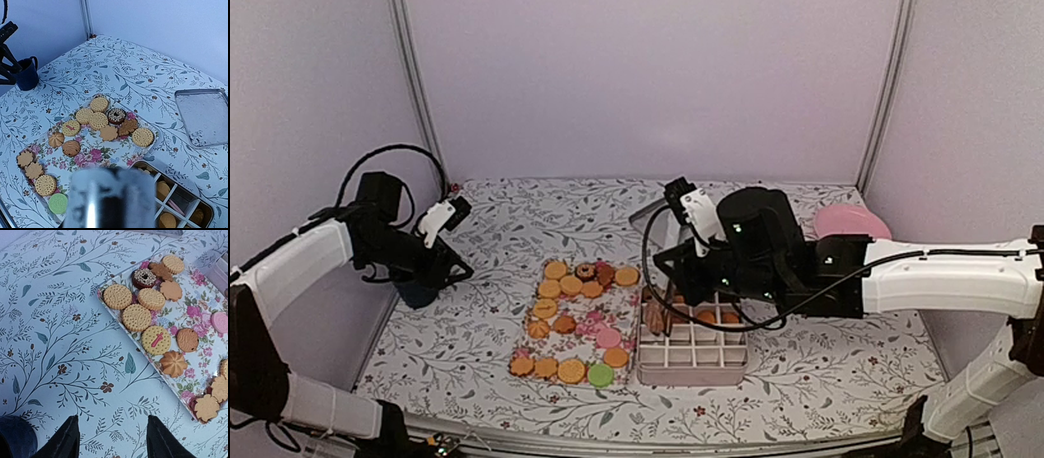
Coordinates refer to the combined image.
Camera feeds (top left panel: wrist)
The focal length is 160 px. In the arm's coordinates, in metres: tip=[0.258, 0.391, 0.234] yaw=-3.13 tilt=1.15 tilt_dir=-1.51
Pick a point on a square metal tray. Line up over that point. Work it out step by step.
Square metal tray: at (208, 119)
Spot straight below the gripper: (120, 216)
Gap right in the image ≈ 0.251 m
Gap up in the image ≈ 0.202 m
Image right, in the arm's axes = (cos(yaw), sin(yaw)) = (cos(-3.13), sin(-3.13)) = (-1.000, -0.012)
Image up, in the arm's axes = (-sin(yaw), cos(yaw)) = (0.012, -1.000)
Move = gap right × image right + gap up × image up = 0.251 × (-1.000, -0.012) + 0.202 × (0.012, -1.000) = (-0.249, -0.205) m
Target = tip + move = (0.258, 0.391) + (-0.249, -0.205) = (0.009, 0.186) m
Length of the move = √((-0.249)² + (-0.205)²) = 0.323 m
Lined up before the move (within 0.02 m)? 0.323 ≥ 0.02, so no
